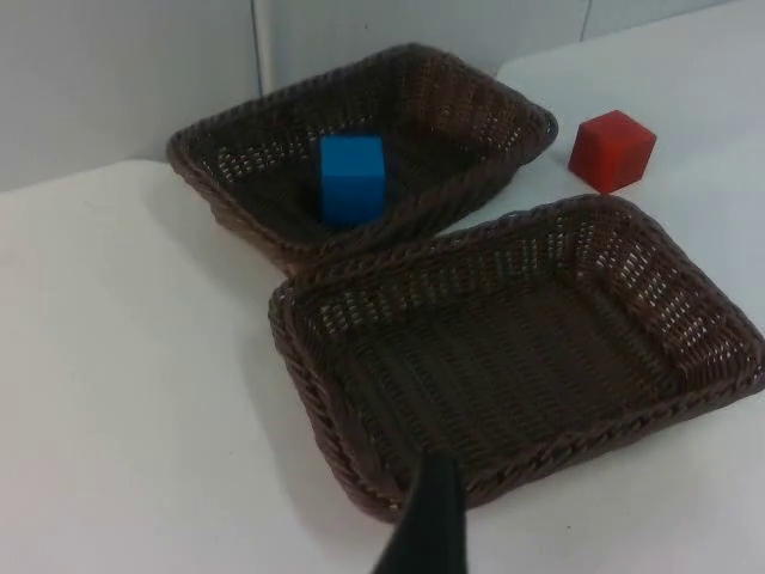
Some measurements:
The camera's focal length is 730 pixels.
- How far is it from the red cube @ 614,146 over to the blue cube @ 352,160?
[a] 13.8 cm [b] 23.8 cm
- [b] 23.8 cm
- Estimate the red cube @ 614,146's real width, not how big it looks in the image.
[a] 7.5 cm [b] 3.6 cm [c] 5.2 cm
- [a] 7.5 cm
- Guess how far the blue cube @ 352,160 is from the lens.
[a] 57.4 cm [b] 105.9 cm
- [a] 57.4 cm
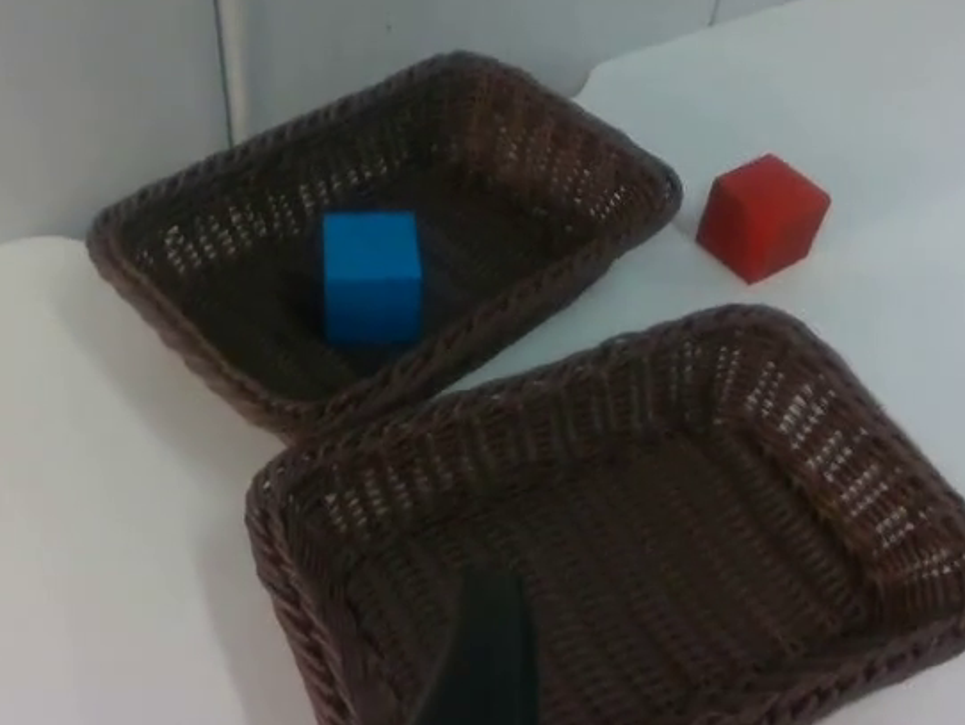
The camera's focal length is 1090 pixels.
- How far is it from the red cube @ 762,216 over to the blue cube @ 371,257?
[a] 23.5 cm [b] 12.9 cm
- [a] 23.5 cm
- Estimate the blue cube @ 371,257's real width, not how big it looks in the image.
[a] 2.4 cm [b] 4.8 cm
- [b] 4.8 cm
- Guess how far the red cube @ 762,216 is from the lens.
[a] 63.1 cm [b] 123.6 cm
- [a] 63.1 cm
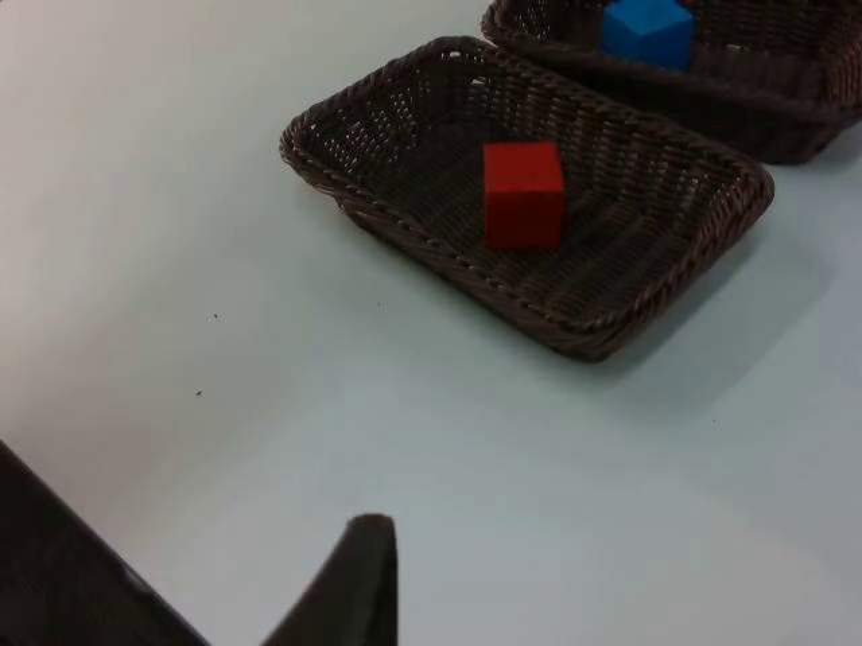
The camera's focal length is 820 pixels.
- How far is it from the red cube @ 525,191 over to the blue cube @ 651,32?
[a] 11.4 cm [b] 19.8 cm
- [b] 19.8 cm
- Guess how far the red cube @ 525,191 is from the lens.
[a] 18.1 cm [b] 30.5 cm [c] 51.2 cm [d] 10.8 cm
- [c] 51.2 cm
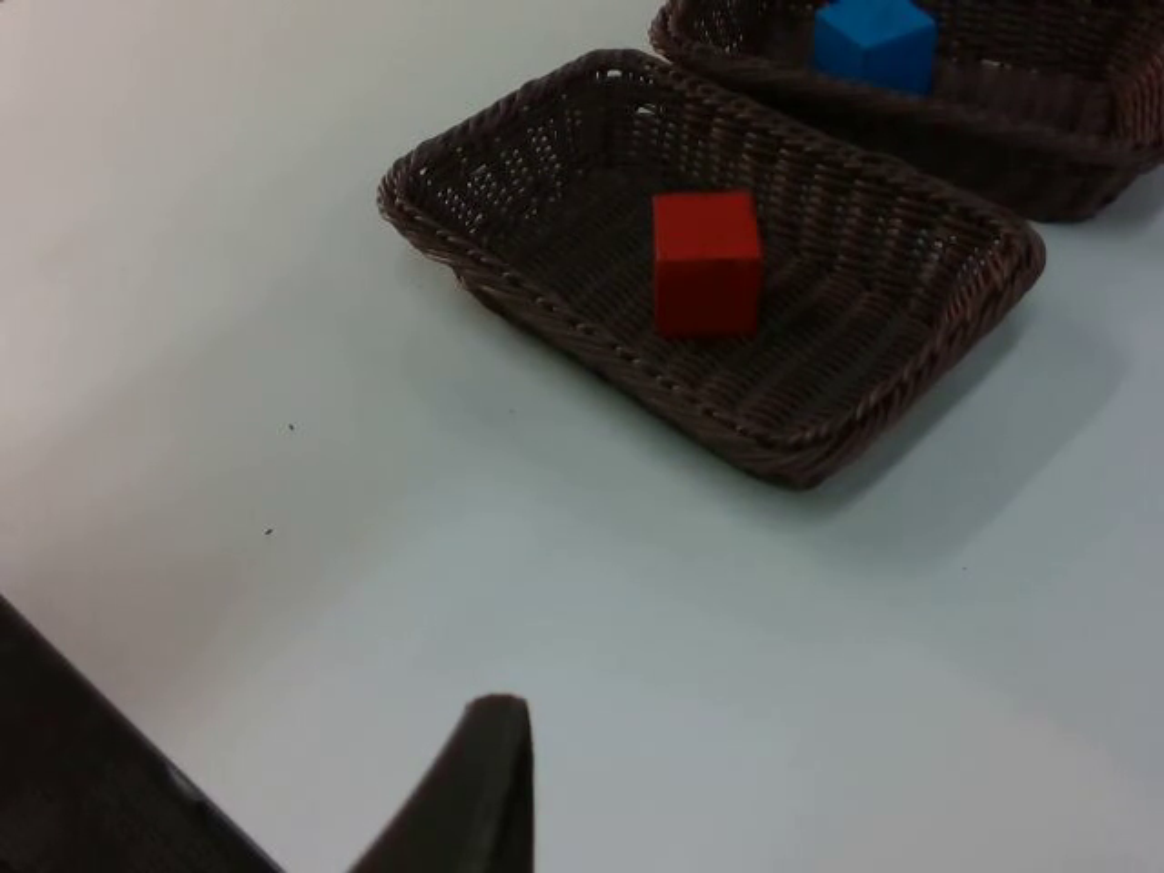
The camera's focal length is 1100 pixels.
- How far is it from the red cube @ 710,259 over to the blue cube @ 879,44?
[a] 19.8 cm [b] 9.1 cm
- [a] 19.8 cm
- Guess how far the blue cube @ 879,44 is from the lens.
[a] 108.2 cm [b] 61.3 cm
- [b] 61.3 cm
